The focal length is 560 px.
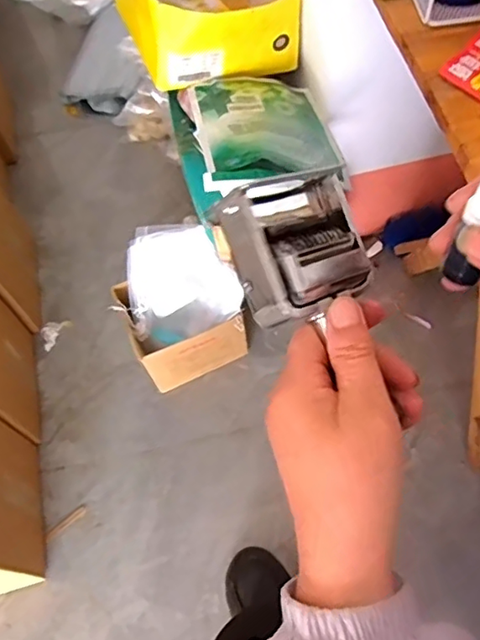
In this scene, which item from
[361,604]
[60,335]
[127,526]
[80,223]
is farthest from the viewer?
[80,223]

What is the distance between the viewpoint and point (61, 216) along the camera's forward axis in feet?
3.852

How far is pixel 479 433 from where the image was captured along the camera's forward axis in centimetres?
75.5

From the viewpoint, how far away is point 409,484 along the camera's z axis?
81.8 cm

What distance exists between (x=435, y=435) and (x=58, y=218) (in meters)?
0.843

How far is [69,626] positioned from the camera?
78.3 cm

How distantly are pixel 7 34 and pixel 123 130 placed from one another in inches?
29.27

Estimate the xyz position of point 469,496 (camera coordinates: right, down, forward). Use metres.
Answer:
(0.347, 0.268, 0.812)

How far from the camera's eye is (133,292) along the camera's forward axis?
0.879 metres

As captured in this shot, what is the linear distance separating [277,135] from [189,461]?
0.505 m

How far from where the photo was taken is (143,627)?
0.772 m

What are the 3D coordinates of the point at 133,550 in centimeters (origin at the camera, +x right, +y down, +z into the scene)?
(-16.0, 34.7, 83.0)

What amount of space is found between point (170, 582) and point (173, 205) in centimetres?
69.8

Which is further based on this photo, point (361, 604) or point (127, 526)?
point (127, 526)

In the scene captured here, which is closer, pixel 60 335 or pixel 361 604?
pixel 361 604

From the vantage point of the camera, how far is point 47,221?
3.833ft

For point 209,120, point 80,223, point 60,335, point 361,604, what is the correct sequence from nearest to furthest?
point 361,604
point 209,120
point 60,335
point 80,223

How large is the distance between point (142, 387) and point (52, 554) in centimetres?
29.5

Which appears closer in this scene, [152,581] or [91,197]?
[152,581]

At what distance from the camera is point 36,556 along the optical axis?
807 millimetres

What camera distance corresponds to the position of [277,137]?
2.451ft

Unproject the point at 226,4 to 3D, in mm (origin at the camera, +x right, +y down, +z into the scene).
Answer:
(-22, -533, 976)

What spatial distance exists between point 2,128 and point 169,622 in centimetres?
102.0
